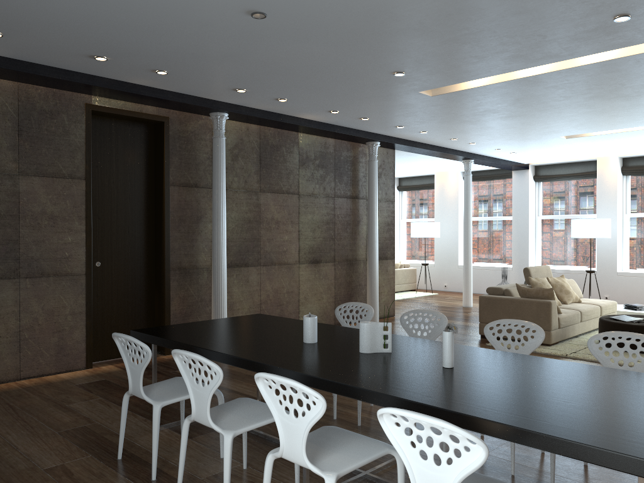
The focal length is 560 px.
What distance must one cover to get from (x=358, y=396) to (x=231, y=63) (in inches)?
143

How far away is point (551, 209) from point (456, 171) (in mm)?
2434

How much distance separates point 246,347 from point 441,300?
30.4ft

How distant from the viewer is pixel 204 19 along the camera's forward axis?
408 cm

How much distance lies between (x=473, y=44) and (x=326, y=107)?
2.58 m

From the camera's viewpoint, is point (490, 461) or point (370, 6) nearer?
point (490, 461)

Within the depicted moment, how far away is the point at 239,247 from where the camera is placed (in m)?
7.31

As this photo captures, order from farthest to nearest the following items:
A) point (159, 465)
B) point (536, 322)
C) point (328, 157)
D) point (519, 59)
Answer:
point (328, 157) > point (536, 322) > point (519, 59) > point (159, 465)

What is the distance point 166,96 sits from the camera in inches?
239

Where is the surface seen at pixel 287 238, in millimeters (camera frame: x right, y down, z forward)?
(-495, -49, 7914)

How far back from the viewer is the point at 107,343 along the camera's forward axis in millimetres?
6300

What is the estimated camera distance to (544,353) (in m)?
6.63

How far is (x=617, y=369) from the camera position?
2845 millimetres

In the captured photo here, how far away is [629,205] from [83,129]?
10.4 metres

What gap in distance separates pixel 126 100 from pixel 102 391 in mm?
3098

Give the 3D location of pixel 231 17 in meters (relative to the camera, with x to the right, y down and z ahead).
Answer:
(-0.66, -1.62, 4.04)

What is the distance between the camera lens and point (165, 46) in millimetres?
4673

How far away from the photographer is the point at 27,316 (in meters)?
5.48

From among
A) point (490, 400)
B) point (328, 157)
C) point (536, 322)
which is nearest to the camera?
point (490, 400)

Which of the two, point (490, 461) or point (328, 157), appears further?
point (328, 157)

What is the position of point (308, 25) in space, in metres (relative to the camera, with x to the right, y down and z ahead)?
(-0.10, -1.63, 4.20)

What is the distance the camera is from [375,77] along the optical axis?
18.3 ft

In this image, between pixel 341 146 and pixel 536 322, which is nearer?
pixel 536 322
